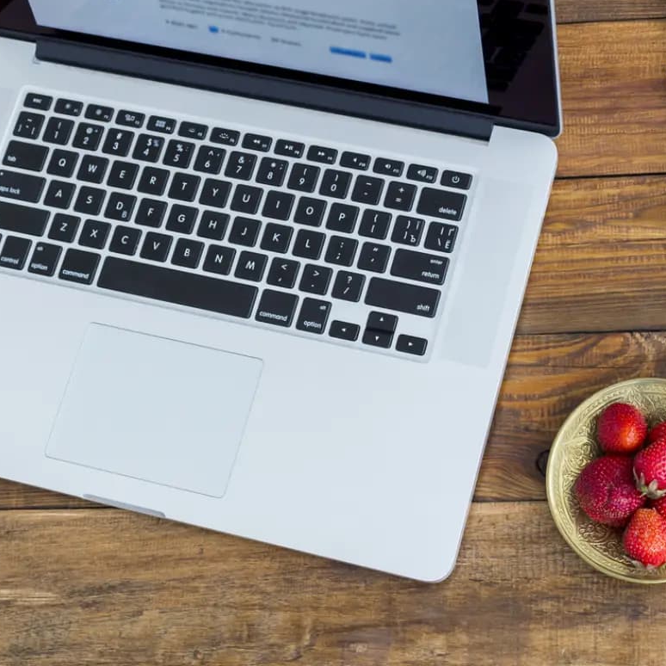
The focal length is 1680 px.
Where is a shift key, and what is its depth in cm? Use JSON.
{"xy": [15, 218], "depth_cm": 102.4}
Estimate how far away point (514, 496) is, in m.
0.983
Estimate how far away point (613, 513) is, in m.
0.930
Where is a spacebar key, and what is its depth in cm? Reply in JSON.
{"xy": [178, 286], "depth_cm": 99.9}
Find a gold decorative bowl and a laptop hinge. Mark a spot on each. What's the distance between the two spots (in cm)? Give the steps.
Gold decorative bowl: at (588, 449), depth ≈ 96.5 cm
Laptop hinge: at (268, 88), depth ≈ 103.5 cm
Offset in the image plane ≈ 28.5 cm
Depth offset = 103.5 - 96.5 = 7.0 cm
Total distance = √(offset in the image plane² + depth offset²) = √(28.5² + 7.0²) = 29.3 cm
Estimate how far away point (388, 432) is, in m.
0.962
